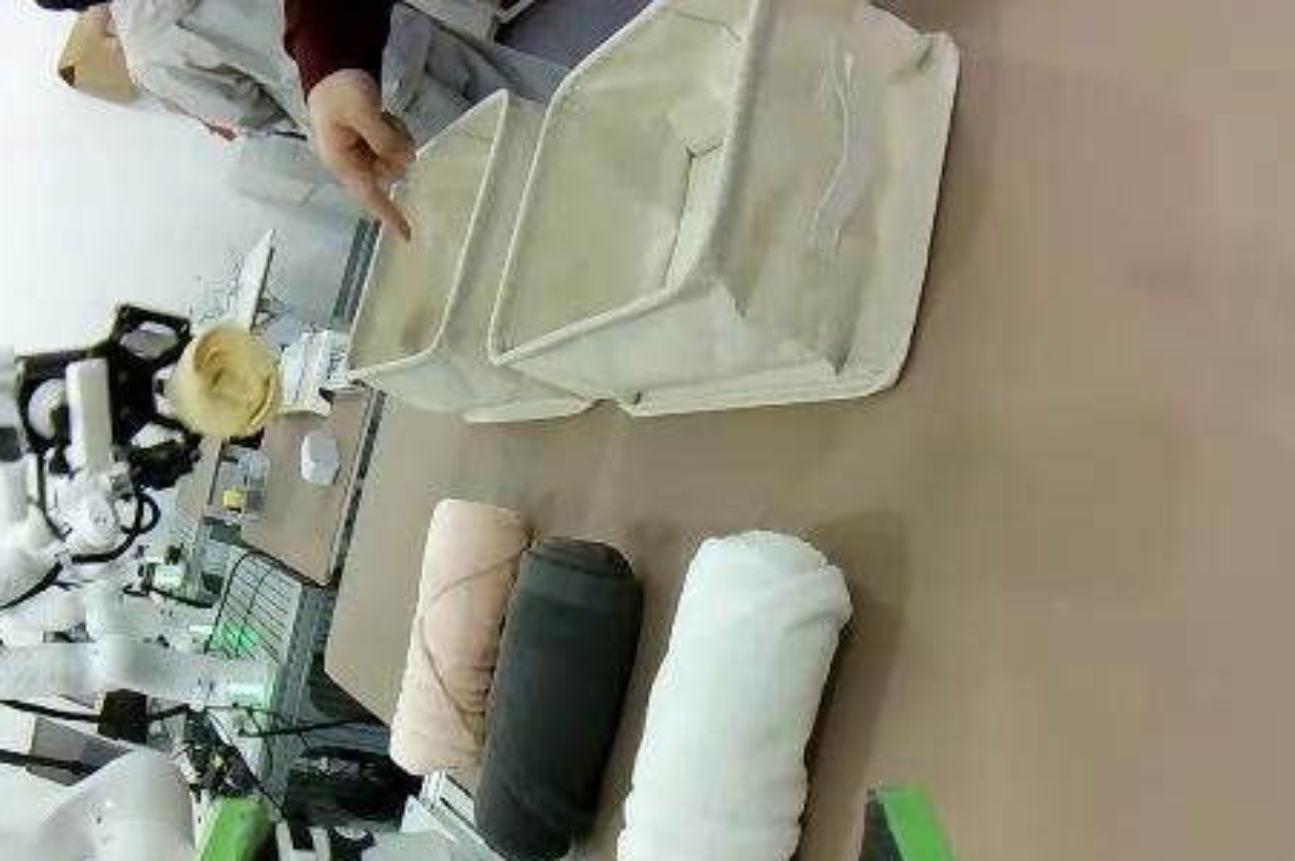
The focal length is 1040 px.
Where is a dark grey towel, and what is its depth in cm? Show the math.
Position in the image: (572, 615)
Edge pixels: (491, 689), (617, 715)
Size in the image = √((617 - 491)² + (715 - 689)²) = 129 px
Real size ≈ 8.1 cm
Depth = focal length · real size / size in the image = 1040 · 8.1 / 129 = 65.3 cm
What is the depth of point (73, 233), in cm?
449.8
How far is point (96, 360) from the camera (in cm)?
65.8
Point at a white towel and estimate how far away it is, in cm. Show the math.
Position in the image: (765, 607)
Edge pixels: (645, 734), (804, 770)
Size in the image = √((804 - 645)² + (770 - 734)²) = 163 px
Real size ≈ 7.8 cm
Depth = focal length · real size / size in the image = 1040 · 7.8 / 163 = 49.8 cm
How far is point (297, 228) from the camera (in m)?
4.647
